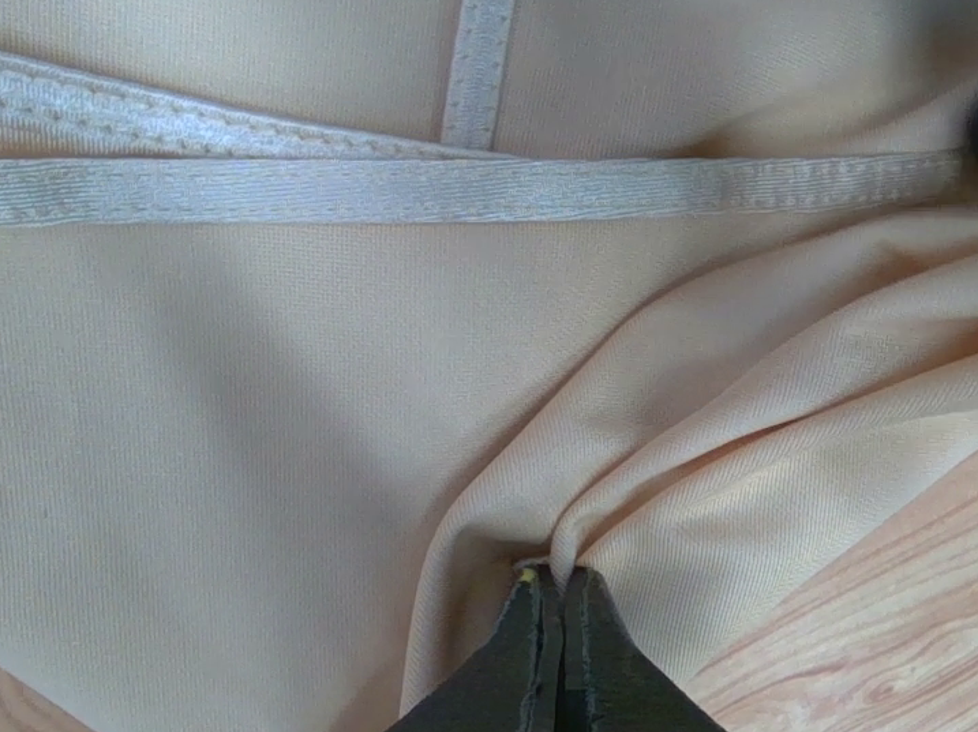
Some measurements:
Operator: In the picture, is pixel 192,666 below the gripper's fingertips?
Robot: yes
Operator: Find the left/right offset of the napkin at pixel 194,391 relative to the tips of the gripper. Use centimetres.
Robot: left by 5.5
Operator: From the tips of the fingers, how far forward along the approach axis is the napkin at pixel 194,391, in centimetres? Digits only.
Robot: 1.4
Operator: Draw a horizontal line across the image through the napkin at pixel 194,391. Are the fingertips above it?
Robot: no
